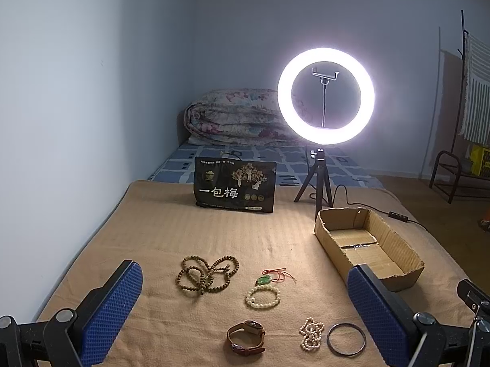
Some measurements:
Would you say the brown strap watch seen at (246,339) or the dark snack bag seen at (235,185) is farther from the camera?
the dark snack bag
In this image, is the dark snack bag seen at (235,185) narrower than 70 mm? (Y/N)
N
